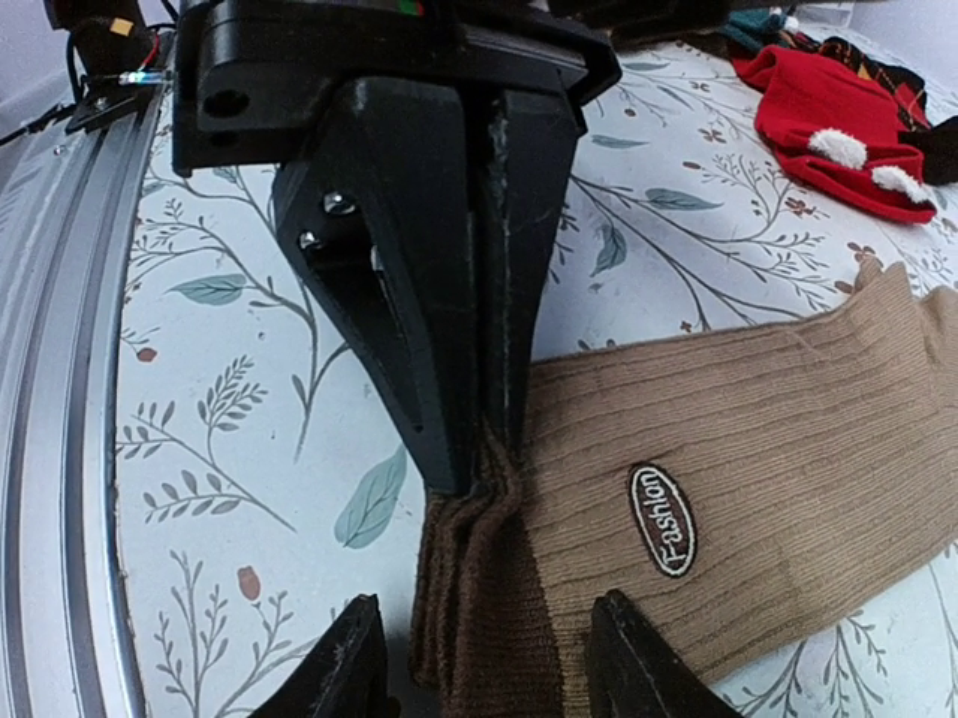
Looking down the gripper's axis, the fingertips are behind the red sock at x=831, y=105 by 17.6cm.
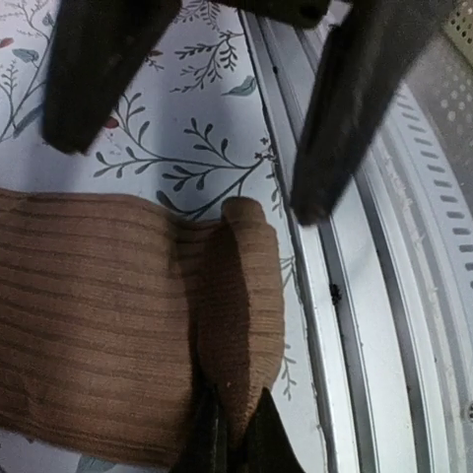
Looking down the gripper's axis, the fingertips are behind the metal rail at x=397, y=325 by 3.8cm.
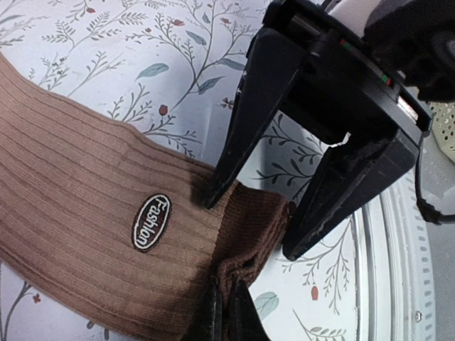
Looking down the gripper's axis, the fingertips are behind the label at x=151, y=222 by 1.7cm.
